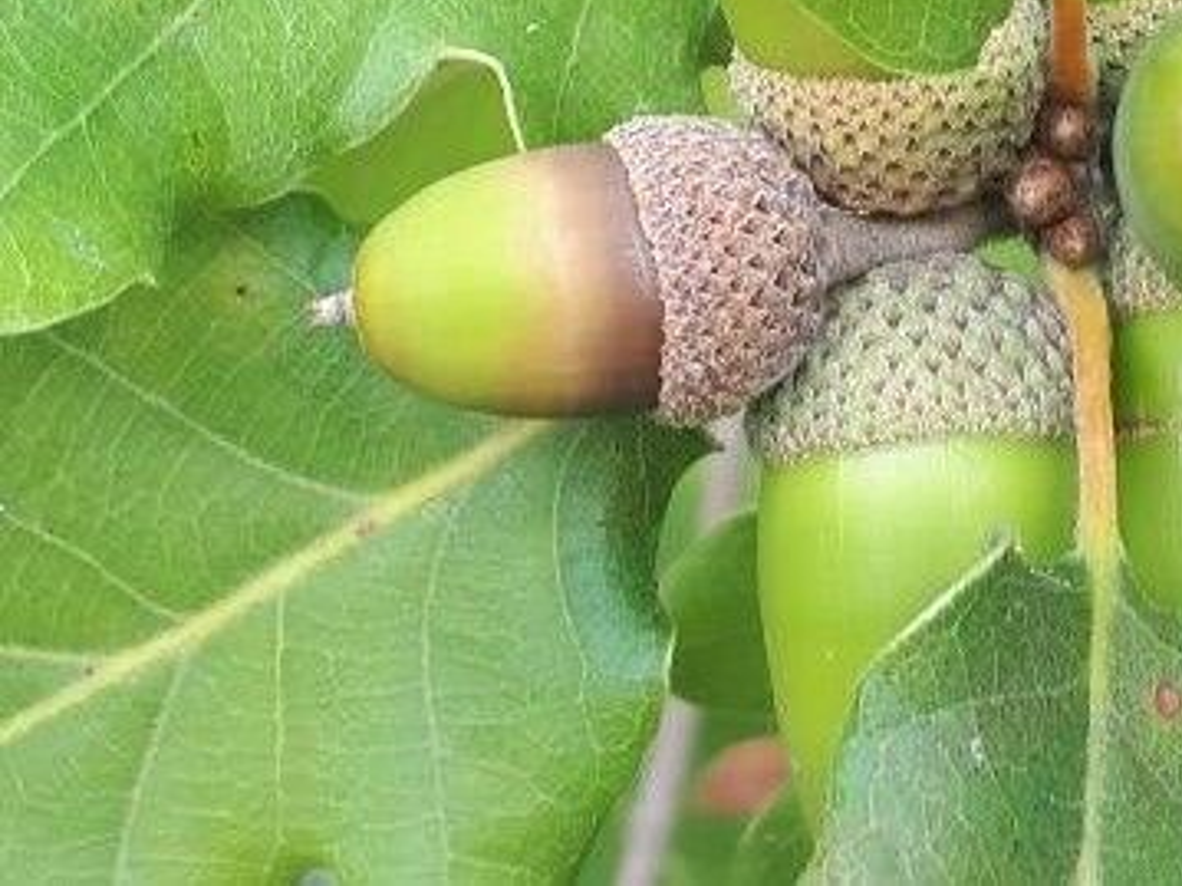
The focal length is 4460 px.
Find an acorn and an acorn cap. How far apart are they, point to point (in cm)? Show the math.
Acorn: at (617, 275), depth ≈ 22.6 cm
Acorn cap: at (923, 363), depth ≈ 22.9 cm
Gap in the image plane ≈ 1.6 cm
Depth gap = 22.9 − 22.6 = 0.3 cm
Straight-line distance = √(gap in the image plane² + depth gap²) = √(1.6² + 0.3²) = 1.6 cm
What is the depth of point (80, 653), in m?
0.254
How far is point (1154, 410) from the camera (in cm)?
22.9
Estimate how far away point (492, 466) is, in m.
0.257
